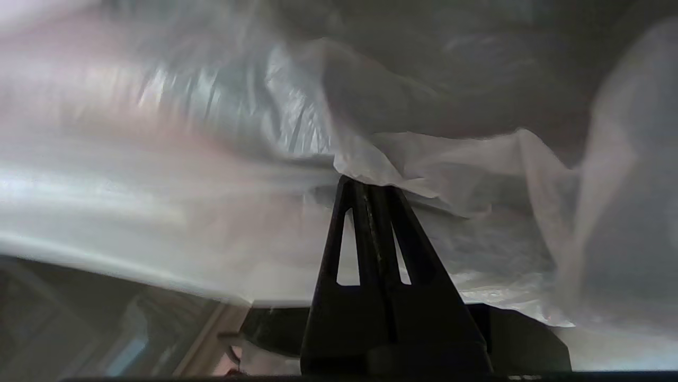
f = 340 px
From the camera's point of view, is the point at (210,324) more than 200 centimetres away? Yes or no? No.
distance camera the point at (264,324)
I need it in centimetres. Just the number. 43.7
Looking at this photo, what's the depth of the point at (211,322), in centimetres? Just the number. 94.9
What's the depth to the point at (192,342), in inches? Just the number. 35.6
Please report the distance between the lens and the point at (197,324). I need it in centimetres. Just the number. 92.8
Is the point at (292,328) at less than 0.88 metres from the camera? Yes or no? Yes.
